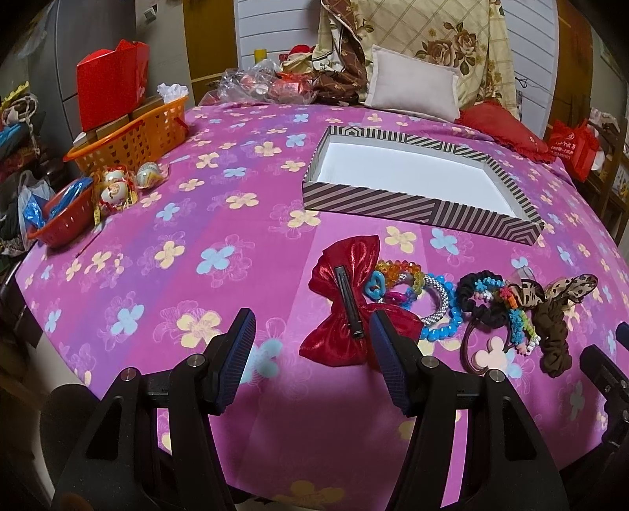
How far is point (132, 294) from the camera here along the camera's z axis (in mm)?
197

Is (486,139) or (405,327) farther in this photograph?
(486,139)

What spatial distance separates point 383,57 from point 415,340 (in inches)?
45.58

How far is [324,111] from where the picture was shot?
0.60 m

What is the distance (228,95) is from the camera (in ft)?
2.36

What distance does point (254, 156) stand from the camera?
0.39m

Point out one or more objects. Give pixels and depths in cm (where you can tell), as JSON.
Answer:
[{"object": "orange basket", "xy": [130, 136], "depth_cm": 32.5}, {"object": "red satin bow clip", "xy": [346, 303], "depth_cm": 16.4}, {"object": "small red basket", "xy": [55, 220]}]

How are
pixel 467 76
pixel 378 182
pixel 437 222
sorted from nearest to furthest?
1. pixel 437 222
2. pixel 378 182
3. pixel 467 76

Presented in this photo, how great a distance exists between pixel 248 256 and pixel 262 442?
164 millimetres

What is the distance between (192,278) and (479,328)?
0.872 ft

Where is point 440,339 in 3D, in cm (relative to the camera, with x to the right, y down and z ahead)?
(10.1, 6.4, 16.2)

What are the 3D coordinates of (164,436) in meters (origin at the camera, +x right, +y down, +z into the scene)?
(-0.103, 0.126, 0.112)

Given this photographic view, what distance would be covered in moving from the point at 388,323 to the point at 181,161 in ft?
1.49

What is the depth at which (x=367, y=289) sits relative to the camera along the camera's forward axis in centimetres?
18.6

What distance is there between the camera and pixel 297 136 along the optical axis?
0.42 metres

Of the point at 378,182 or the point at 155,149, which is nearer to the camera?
the point at 378,182

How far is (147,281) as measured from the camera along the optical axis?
20.7 cm

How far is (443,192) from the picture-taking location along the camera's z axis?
0.31 meters
